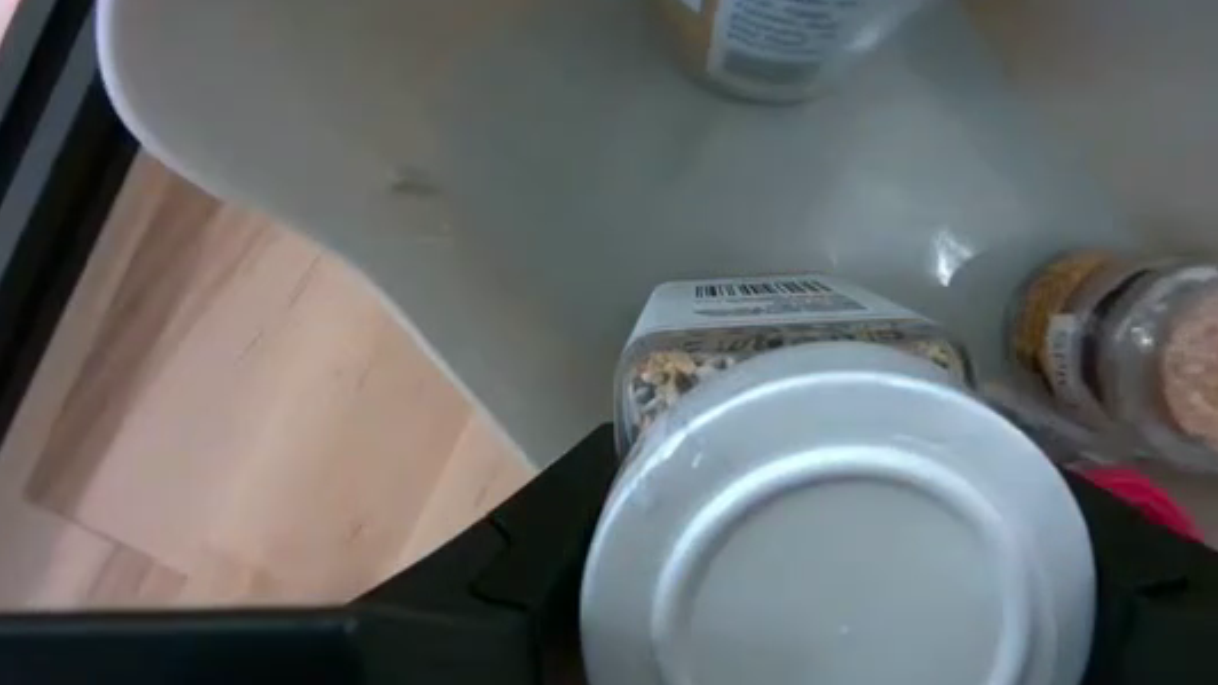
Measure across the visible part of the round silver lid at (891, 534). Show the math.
Actual size: about 4.2 cm
Opposite edges: (596, 534), (1086, 534)
Apparent size = 1086 - 596 = 490 px
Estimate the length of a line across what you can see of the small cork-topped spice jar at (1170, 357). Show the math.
Actual size: about 3.5 cm
Opposite edges: (1138, 449), (1204, 261)
Apparent size = sqrt((1204 - 1138)^2 + (449 - 261)^2) = 199 px
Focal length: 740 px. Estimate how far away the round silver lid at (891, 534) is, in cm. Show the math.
Depth = focal length * actual size / apparent size = 740 * 4.2 / 490 = 6.3 cm
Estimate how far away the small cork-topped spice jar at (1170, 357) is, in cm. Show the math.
Depth = focal length * actual size / apparent size = 740 * 3.5 / 199 = 13.0 cm
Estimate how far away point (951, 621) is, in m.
0.062
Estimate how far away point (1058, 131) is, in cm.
16.9
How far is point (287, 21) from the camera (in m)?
0.110
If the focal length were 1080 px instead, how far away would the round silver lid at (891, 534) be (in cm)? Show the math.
Depth = focal length * actual size / apparent size = 1080 * 4.2 / 490 = 9.3 cm
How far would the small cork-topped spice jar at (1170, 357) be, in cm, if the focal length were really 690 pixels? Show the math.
Depth = focal length * actual size / apparent size = 690 * 3.5 / 199 = 12.1 cm
